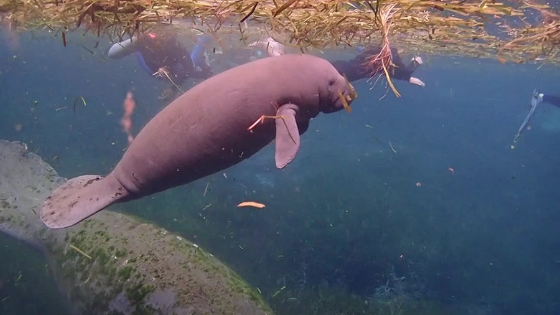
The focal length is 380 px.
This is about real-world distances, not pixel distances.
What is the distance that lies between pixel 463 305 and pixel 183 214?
9025 millimetres

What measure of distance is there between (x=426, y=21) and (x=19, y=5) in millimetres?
8365

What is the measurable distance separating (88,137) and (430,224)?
18.4 metres

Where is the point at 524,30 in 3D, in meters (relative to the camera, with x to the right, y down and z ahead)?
(6.12, -3.18, 9.40)

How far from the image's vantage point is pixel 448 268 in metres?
12.7

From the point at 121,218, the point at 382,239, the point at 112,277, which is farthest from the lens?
the point at 382,239

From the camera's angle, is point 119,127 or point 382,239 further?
point 119,127

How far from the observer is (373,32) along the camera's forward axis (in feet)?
26.4

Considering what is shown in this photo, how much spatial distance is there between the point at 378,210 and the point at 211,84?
12.2 meters

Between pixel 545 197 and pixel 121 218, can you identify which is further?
pixel 545 197

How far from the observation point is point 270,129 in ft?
15.8

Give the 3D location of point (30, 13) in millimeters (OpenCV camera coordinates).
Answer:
(-5456, -3147, 8235)

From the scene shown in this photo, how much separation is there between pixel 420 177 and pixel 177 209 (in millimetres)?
15181

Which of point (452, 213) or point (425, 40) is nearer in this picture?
point (425, 40)

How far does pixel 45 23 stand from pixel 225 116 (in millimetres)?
7294

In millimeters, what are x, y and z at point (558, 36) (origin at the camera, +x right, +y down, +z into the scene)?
(5454, -2372, 7374)

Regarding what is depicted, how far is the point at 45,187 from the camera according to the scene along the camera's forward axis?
8.03 m

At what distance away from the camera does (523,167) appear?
36.0 meters

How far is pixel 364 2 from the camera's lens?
5506 mm

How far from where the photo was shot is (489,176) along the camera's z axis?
2762cm

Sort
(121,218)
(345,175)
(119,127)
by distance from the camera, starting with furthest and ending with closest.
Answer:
(119,127) → (345,175) → (121,218)

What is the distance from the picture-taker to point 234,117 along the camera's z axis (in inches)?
179

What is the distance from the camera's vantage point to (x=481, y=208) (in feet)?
66.3
